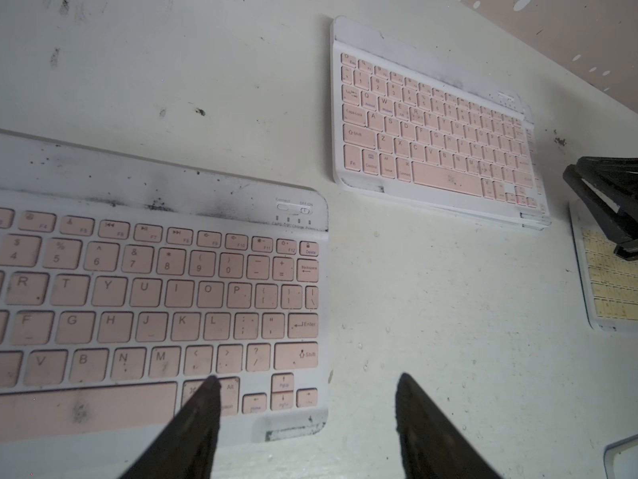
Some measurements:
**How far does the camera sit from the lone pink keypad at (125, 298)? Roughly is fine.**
0.14 metres

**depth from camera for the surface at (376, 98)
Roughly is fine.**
0.23 metres

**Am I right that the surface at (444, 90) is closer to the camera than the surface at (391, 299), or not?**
no

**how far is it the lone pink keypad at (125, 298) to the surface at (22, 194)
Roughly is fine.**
0.07 metres

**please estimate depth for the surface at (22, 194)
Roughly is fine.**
0.13 metres

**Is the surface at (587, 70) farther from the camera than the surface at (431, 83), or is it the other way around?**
the surface at (587, 70)

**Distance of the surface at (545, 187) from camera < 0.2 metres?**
no

